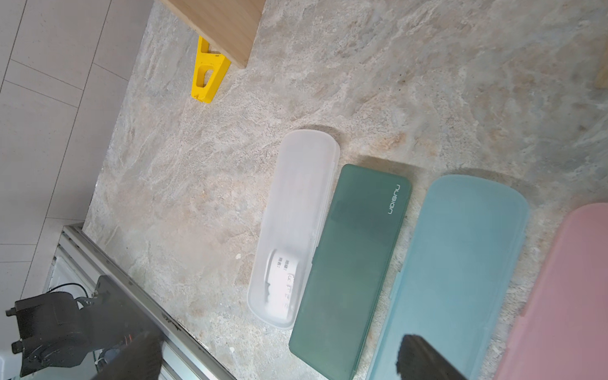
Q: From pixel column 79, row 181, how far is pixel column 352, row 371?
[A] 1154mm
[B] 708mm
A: B
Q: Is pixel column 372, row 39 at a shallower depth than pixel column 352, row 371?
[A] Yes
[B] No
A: B
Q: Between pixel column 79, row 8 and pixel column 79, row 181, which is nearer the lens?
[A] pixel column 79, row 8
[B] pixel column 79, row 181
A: A
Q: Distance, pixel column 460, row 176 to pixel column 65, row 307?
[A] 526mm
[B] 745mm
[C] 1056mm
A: A
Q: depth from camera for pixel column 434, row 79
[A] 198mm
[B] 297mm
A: B
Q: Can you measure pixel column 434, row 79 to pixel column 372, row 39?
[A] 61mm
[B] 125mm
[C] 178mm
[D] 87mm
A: D
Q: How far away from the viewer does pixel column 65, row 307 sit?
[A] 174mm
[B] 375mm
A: B
